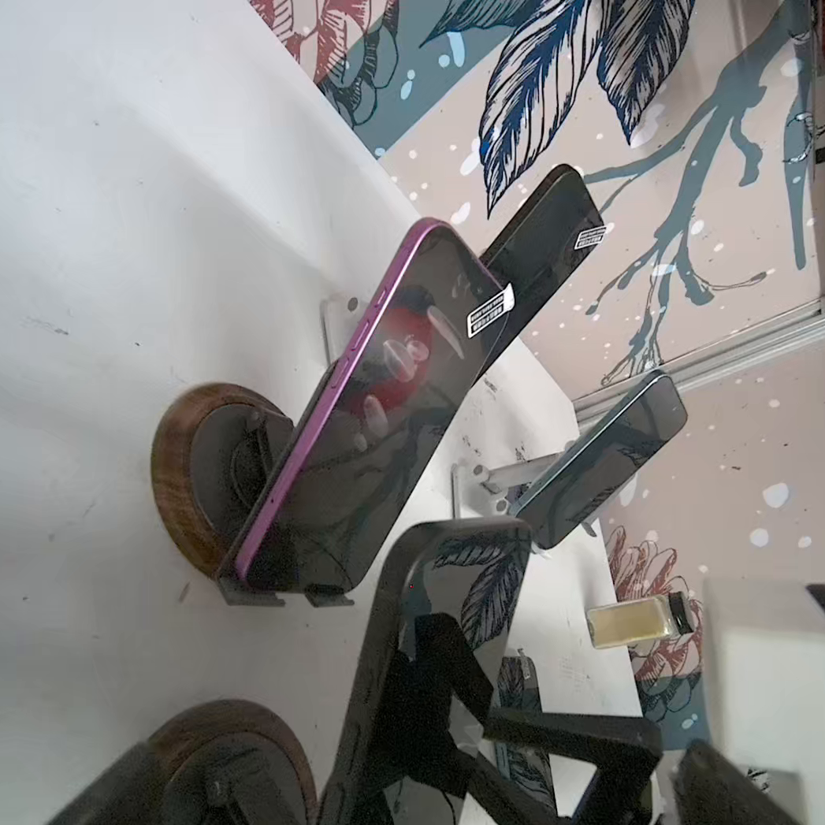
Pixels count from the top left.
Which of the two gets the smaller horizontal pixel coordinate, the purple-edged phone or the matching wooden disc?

the matching wooden disc

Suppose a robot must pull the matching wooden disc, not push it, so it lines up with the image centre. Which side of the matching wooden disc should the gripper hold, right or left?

right

